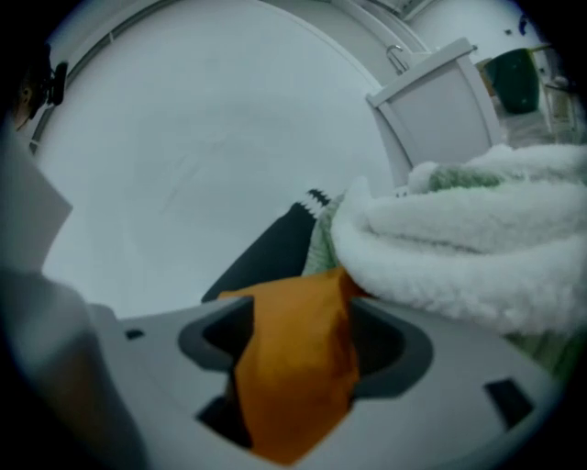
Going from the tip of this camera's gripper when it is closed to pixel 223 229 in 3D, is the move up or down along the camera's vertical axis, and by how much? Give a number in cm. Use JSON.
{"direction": "up", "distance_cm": 6.0}

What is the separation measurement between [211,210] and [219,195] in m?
0.053

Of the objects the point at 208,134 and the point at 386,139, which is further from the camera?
the point at 386,139

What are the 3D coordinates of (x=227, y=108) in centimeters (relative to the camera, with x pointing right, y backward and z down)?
(-22.1, -33.9, -40.1)

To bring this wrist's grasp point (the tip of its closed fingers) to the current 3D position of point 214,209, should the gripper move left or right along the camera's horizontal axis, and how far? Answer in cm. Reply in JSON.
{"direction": "left", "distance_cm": 23.5}

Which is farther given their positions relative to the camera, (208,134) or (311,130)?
(311,130)

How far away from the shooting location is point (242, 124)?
14.20 inches

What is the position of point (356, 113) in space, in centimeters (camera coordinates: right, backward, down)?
(25.2, -44.6, -49.0)

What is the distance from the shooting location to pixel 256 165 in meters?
0.391

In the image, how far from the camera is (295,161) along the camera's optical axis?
1.371 feet

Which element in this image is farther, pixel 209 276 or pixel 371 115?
pixel 371 115

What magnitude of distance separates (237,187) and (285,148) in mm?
197

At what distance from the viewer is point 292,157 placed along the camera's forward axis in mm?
413

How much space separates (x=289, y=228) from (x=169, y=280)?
1.465 ft

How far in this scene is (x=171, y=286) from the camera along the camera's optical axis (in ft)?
1.191

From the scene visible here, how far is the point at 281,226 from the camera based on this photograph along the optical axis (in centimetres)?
38.8

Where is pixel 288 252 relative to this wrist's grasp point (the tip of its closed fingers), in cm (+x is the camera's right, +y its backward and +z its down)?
(-1.2, -25.2, 0.3)

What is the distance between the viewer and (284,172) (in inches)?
16.30

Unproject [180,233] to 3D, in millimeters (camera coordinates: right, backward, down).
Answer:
(-356, -357, 7)

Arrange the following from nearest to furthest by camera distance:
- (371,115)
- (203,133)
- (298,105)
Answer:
(203,133) → (298,105) → (371,115)

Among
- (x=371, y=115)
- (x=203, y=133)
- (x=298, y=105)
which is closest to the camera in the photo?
(x=203, y=133)

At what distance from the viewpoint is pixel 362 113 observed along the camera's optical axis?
0.453 m

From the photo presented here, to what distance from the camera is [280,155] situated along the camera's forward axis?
1.324 ft

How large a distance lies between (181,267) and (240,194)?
1.012 ft

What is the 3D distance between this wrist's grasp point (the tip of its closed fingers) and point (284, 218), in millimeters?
299

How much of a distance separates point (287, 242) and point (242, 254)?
0.476 ft

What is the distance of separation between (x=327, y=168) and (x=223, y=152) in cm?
34.1
